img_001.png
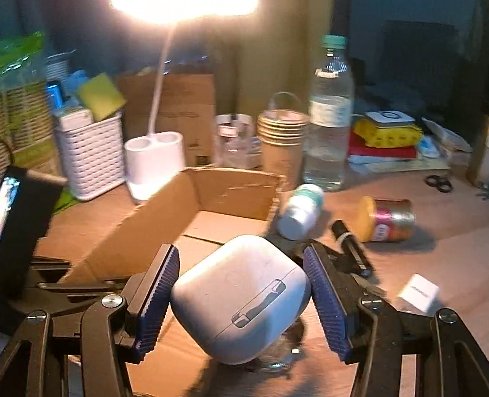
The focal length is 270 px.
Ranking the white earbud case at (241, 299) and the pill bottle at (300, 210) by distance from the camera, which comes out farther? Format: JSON {"value": "pill bottle"}
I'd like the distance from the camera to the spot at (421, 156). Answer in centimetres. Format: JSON {"value_cm": 49.2}
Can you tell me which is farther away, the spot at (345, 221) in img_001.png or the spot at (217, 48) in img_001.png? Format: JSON {"value": "spot at (217, 48) in img_001.png"}
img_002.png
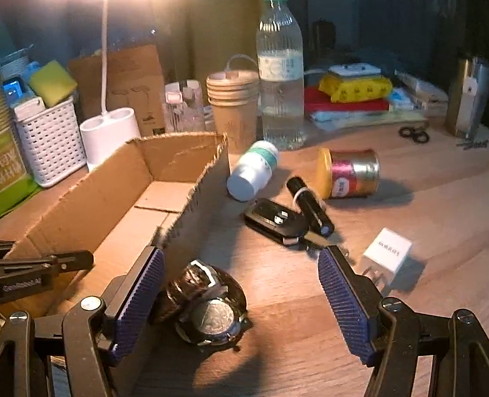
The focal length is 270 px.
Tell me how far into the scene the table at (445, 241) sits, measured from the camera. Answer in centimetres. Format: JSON {"value_cm": 22.6}
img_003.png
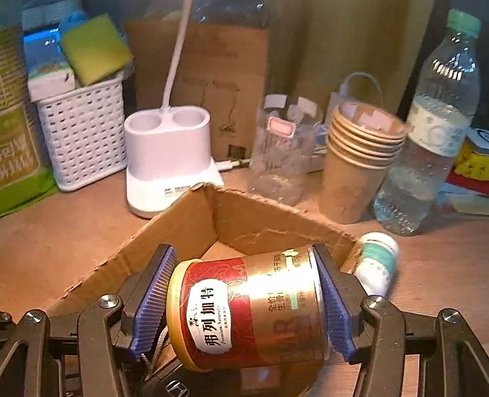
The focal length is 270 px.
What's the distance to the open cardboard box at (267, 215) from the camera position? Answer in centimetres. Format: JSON {"value_cm": 19.9}
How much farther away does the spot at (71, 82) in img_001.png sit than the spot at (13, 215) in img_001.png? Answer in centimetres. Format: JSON {"value_cm": 22.3}
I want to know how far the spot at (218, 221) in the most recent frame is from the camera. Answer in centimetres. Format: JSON {"value_cm": 22.8}
